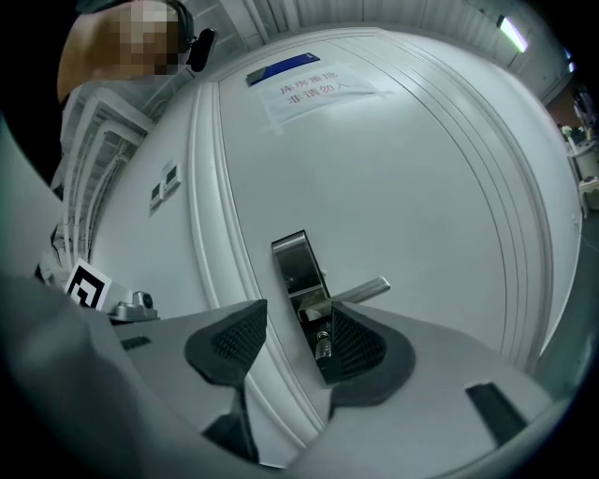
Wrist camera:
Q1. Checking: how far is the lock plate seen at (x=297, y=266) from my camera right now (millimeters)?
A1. 248 millimeters

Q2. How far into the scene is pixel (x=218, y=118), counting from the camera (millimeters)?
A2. 357 millimeters

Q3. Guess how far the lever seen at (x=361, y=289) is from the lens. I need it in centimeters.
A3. 17.6 centimeters

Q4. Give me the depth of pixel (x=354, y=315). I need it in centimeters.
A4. 8.2 centimeters

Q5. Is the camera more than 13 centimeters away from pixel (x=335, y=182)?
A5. Yes

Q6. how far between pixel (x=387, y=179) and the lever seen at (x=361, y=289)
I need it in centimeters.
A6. 21.0 centimeters

